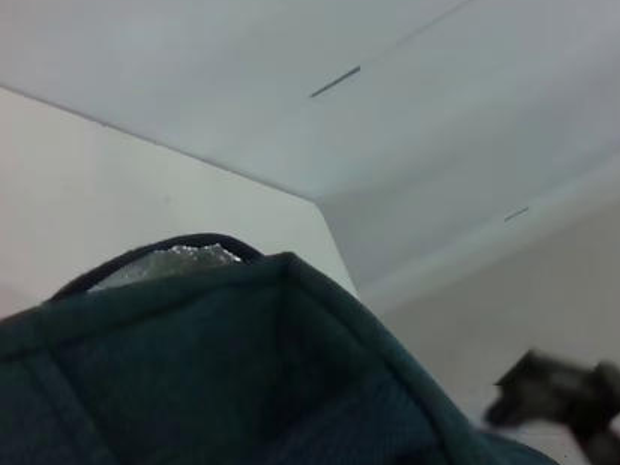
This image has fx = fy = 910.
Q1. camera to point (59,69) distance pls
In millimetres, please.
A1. about 529 millimetres

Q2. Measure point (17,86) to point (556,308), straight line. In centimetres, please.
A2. about 118.5 centimetres

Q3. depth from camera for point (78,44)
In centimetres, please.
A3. about 51.1 centimetres

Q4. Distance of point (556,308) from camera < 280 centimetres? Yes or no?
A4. yes

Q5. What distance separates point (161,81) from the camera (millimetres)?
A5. about 585 millimetres

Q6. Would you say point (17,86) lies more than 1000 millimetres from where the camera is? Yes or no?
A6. no

